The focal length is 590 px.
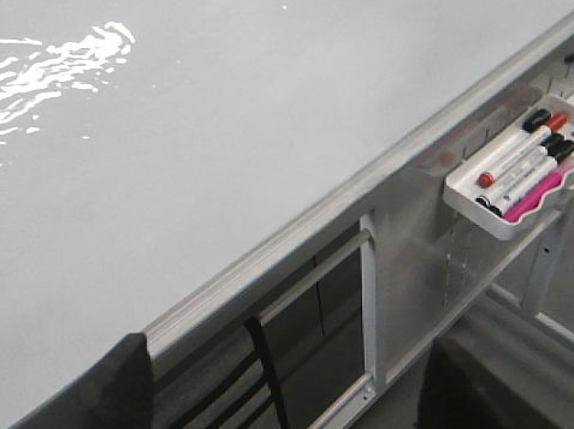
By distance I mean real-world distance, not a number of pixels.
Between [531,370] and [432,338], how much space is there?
50.0 centimetres

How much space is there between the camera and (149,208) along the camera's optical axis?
0.35 meters

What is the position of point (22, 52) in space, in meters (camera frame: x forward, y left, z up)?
(0.307, 0.136, 0.083)

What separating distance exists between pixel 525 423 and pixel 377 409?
1.15m

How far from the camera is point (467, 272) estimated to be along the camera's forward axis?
0.80 meters

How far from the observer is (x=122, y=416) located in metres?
0.09

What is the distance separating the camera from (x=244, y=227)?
383 millimetres

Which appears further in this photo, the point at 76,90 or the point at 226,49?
the point at 226,49

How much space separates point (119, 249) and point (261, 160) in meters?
0.11

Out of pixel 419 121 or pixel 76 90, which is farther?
pixel 419 121

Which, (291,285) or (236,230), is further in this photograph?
(291,285)

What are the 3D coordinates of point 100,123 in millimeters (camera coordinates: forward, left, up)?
(330, 103, 51)

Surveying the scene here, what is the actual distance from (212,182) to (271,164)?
0.144ft

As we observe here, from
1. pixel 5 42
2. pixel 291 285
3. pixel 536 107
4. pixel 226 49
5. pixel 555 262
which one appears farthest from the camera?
pixel 555 262

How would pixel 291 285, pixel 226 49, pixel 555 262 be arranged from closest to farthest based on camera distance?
pixel 226 49 < pixel 291 285 < pixel 555 262

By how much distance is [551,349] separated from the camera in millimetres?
1223

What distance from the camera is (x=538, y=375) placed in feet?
3.90

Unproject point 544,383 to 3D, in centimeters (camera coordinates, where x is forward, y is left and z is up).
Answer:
(117.5, -50.5, -33.2)

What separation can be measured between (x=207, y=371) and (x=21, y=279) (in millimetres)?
191

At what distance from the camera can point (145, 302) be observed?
351 millimetres

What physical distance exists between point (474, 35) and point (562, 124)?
248 millimetres

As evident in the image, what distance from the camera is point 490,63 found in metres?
0.49

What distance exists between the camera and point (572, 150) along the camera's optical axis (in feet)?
2.08
